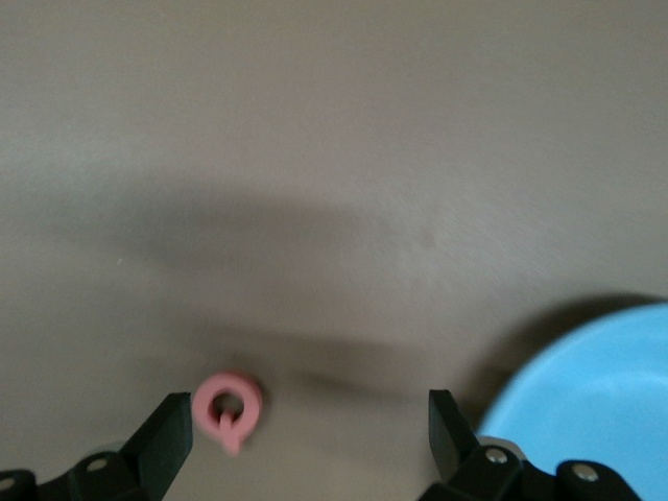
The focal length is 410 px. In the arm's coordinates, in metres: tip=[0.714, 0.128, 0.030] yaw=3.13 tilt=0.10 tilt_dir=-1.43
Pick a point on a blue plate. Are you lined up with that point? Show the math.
Blue plate: pixel (594, 397)
Where the gripper would land: (315, 371)
Offset right in the image ≈ 0.135 m
Offset up in the image ≈ -0.012 m
Image right, in the arm's axes = (cos(yaw), sin(yaw)) = (cos(3.13), sin(3.13)) = (-1.000, 0.012)
Image up, in the arm's axes = (-sin(yaw), cos(yaw)) = (-0.012, -1.000)
Move = offset right · image right + offset up · image up = 0.135 · (-1.000, 0.012) + (-0.012) · (-0.012, -1.000) = (-0.135, 0.014) m
Goal = tip + move = (0.714, 0.128) + (-0.135, 0.014) = (0.579, 0.142) m
Distance to move = √((-0.135)² + 0.014²) = 0.136 m
Lined up (within 0.02 m)? 0.136 ≥ 0.02, so no
